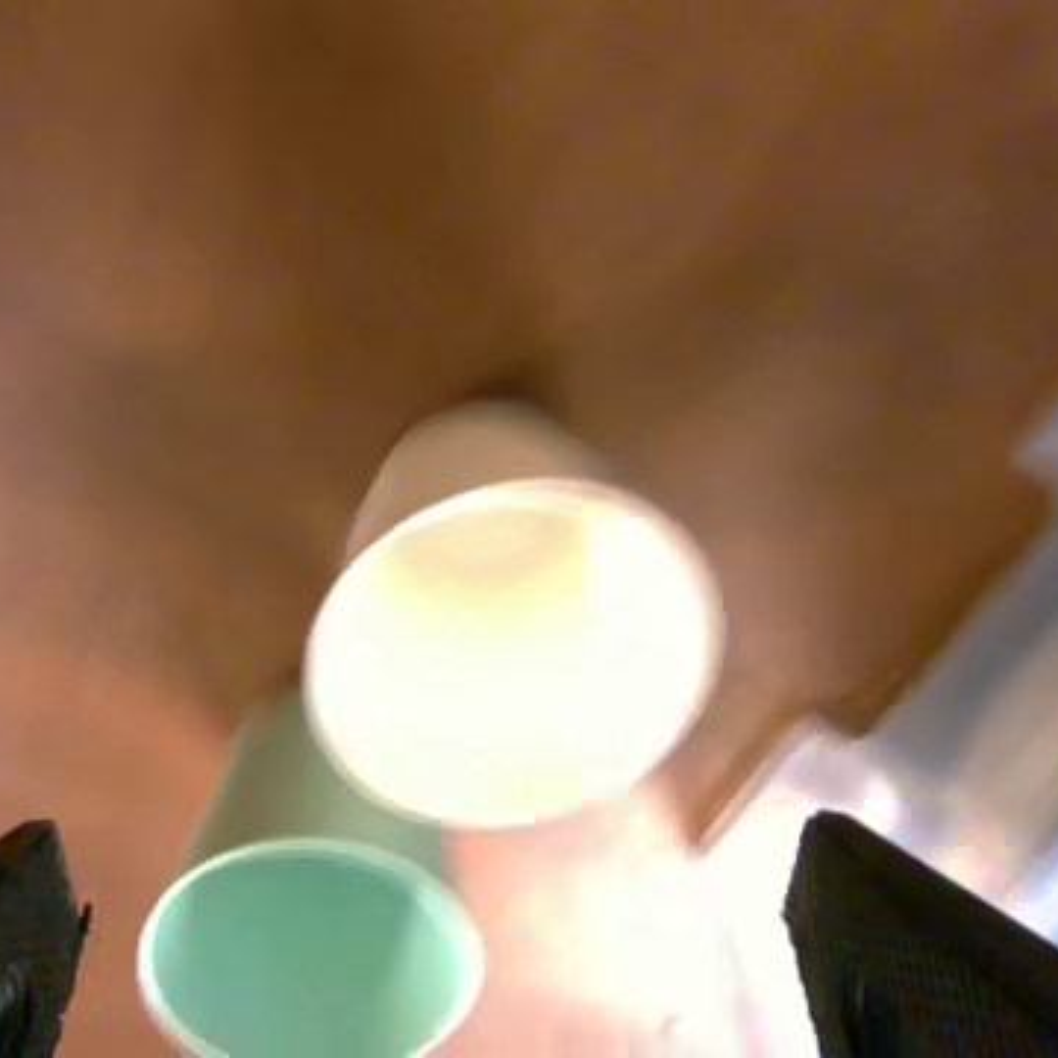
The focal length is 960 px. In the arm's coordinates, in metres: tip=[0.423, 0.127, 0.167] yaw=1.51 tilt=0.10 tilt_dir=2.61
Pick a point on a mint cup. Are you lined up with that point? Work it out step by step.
Mint cup: pixel (312, 950)
Going straight down, the gripper lands at: (417, 500)
Gap right in the picture ≈ -0.028 m
Gap up in the picture ≈ -0.135 m
Picture right, in the arm's axes = (cos(yaw), sin(yaw)) = (cos(1.51), sin(1.51)) = (0.061, 0.998)
Picture up, in the arm's axes = (-sin(yaw), cos(yaw)) = (-0.998, 0.061)
Move = gap right × picture right + gap up × picture up = -0.028 × (0.061, 0.998) + (-0.135) × (-0.998, 0.061) = (0.133, -0.036) m
Target = tip + move = (0.423, 0.127) + (0.133, -0.036) = (0.556, 0.091) m
Distance to move = √(0.133² + (-0.036)²) = 0.138 m
Lined up (within 0.02 m)? 0.138 ≥ 0.02, so no
